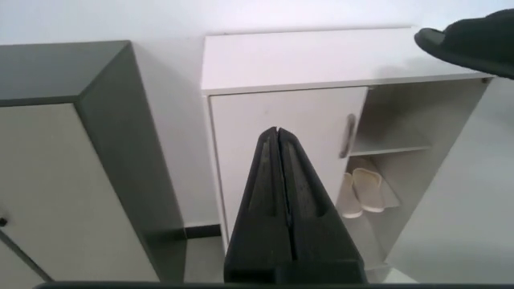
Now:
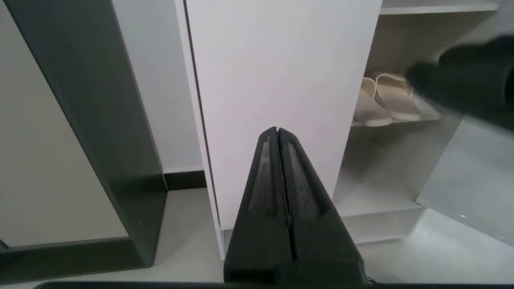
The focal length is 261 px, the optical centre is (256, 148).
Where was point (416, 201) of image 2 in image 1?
[384, 262]
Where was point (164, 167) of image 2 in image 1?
[185, 222]
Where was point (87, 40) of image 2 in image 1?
[144, 165]
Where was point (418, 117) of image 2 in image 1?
[382, 209]
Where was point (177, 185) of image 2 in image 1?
[195, 235]
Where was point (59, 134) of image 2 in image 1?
[130, 238]
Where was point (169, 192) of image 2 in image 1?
[188, 240]
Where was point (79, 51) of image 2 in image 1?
[141, 178]
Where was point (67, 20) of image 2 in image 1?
[136, 162]
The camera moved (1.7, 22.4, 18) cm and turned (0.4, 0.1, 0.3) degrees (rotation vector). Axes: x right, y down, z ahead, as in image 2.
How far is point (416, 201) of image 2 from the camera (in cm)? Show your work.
Match in image 1: (384, 262)
Lens distortion: small
Corrected for the turn = (384, 262) rotated by (-0.4, -0.1, -0.3) degrees = (384, 263)
Disparity in y = 263 - 201 = 62 px
Pixels from centre = 263 - 148 = 115 px
Depth = (focal length * move down - pixels from centre * move ahead) / disparity = (261 * 22.4 - 115 * 18) / 62 = (5846.4 - 2070) / 62 = 3776.4 / 62 = 60.9 cm
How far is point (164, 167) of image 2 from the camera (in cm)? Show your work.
Match in image 1: (185, 222)
Lens distortion: small
Corrected for the turn = (185, 222) rotated by (-0.4, -0.1, -0.3) degrees = (185, 224)
Disparity in y = 224 - 167 = 57 px
Pixels from centre = 224 - 148 = 76 px
Depth = (focal length * move down - pixels from centre * move ahead) / disparity = (261 * 22.4 - 76 * 18) / 57 = (5846.4 - 1368) / 57 = 4478.4 / 57 = 78.6 cm
